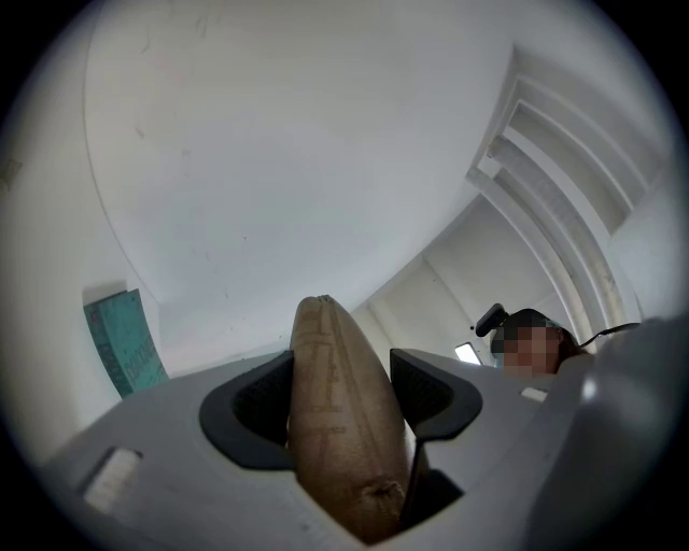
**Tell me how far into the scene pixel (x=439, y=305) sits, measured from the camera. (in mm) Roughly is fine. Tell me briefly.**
The depth is 2242mm.

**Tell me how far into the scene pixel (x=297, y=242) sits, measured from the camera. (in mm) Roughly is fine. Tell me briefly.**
The depth is 541mm.

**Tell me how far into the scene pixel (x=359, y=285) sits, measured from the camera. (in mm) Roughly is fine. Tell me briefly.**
The depth is 1394mm.

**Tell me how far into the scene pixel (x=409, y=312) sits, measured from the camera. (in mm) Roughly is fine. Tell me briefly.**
The depth is 2635mm.

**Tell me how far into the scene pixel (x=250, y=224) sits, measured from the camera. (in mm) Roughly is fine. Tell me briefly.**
The depth is 380mm.

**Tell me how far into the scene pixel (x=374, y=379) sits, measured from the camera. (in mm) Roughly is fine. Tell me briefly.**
The depth is 72mm.

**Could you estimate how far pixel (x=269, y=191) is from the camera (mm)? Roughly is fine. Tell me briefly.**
Close to 336mm.

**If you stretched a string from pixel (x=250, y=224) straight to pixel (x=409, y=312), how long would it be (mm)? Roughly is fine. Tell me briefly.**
They're about 2769mm apart.

